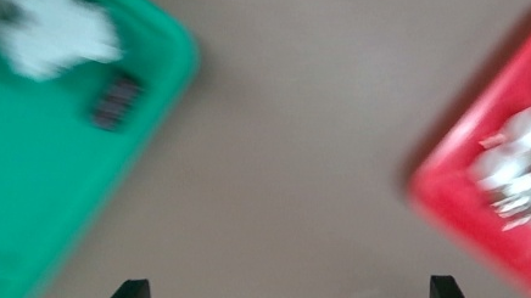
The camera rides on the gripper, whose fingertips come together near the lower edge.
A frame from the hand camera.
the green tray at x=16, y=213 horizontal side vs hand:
left
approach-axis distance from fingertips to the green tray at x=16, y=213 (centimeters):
27.4
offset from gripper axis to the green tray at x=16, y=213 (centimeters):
left 28.1, down 6.2
